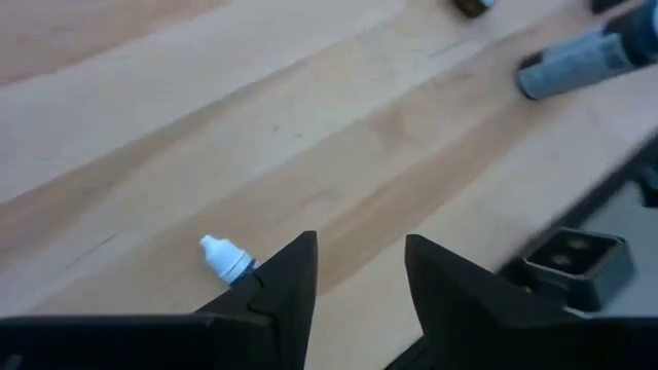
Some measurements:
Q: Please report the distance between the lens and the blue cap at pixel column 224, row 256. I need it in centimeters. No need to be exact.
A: 16 cm
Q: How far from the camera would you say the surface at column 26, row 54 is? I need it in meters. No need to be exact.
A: 0.15 m
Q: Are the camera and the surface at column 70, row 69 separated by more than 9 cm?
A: yes
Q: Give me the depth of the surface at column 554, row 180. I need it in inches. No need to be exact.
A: 10 in
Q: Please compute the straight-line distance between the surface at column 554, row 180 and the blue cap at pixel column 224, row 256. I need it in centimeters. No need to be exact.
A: 24 cm
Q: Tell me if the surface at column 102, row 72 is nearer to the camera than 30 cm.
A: yes
